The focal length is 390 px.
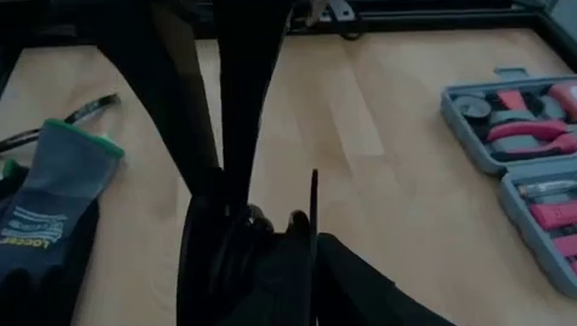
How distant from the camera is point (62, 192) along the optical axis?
32.7cm

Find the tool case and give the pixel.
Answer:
[561, 171]

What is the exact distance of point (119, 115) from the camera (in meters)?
0.424

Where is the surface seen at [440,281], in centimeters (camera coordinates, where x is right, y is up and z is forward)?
(12.6, -9.8, 32.4)

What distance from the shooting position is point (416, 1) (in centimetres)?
59.1

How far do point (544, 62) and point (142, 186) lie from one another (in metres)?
0.531

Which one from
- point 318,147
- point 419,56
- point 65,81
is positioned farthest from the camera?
point 419,56

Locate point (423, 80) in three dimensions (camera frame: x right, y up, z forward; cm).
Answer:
(16.7, 10.1, 49.6)

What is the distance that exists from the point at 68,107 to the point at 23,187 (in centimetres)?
14.4

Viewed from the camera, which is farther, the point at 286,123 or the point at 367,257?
the point at 286,123

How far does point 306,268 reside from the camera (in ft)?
0.263

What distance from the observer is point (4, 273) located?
26.0 cm

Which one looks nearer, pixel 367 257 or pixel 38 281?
pixel 38 281

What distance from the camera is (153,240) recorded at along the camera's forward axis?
33.0cm

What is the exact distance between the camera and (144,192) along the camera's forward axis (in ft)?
1.190

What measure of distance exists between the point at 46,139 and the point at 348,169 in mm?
276

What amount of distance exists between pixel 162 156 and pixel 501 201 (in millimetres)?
331

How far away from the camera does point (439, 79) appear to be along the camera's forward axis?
499mm
